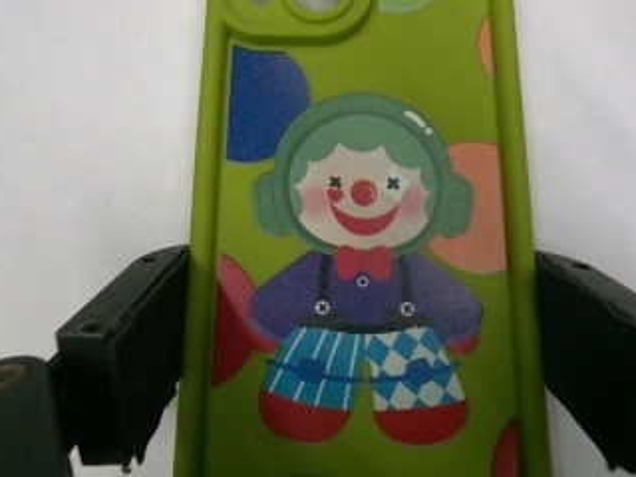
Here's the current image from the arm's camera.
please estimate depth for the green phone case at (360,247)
8.4 cm
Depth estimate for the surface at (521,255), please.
8.3 cm
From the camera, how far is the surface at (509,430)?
7.8 cm
